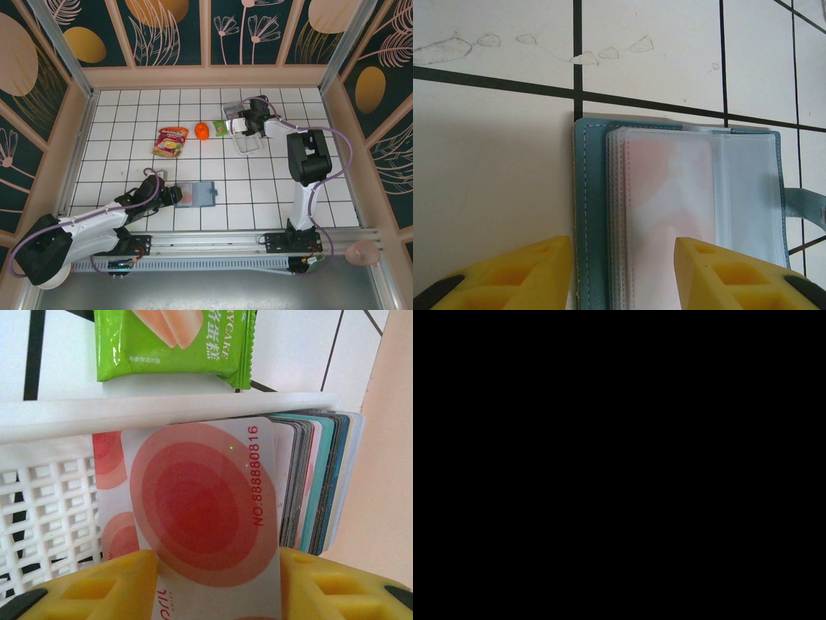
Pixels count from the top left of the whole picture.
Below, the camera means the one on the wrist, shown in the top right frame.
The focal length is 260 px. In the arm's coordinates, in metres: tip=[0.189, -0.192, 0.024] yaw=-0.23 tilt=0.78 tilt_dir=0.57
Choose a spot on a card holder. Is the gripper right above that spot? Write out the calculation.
Card holder: pixel (590, 213)
Where the gripper would land: (613, 245)
Offset right in the image ≈ -0.006 m
Offset up in the image ≈ 0.012 m
Image right, in the arm's axes = (cos(yaw), sin(yaw)) = (cos(-0.23), sin(-0.23)) = (0.974, -0.228)
Image up, in the arm's axes = (-sin(yaw), cos(yaw)) = (0.228, 0.974)
Move = offset right × image right + offset up × image up = -0.006 × (0.974, -0.228) + 0.012 × (0.228, 0.974) = (-0.003, 0.013) m
New position = tip + move = (0.189, -0.192) + (-0.003, 0.013) = (0.186, -0.179) m
Distance to move = √((-0.003)² + 0.013²) = 0.013 m
Lined up (within 0.02 m)? 0.013 < 0.02, so yes
